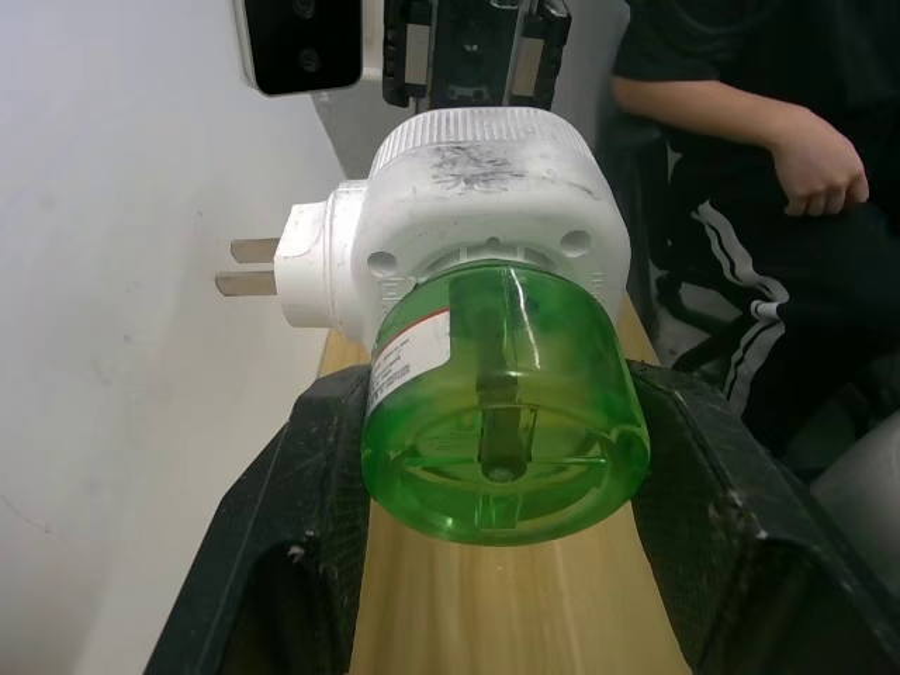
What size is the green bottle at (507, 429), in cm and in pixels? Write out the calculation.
True span ≈ 4.6 cm
Endpoints: (496, 544), (524, 264)
Span in the image = √((524 - 496)² + (544 - 264)²) = 281 px
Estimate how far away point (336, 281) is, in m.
0.109
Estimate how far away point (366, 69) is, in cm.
18.5
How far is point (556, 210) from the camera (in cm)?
9.1
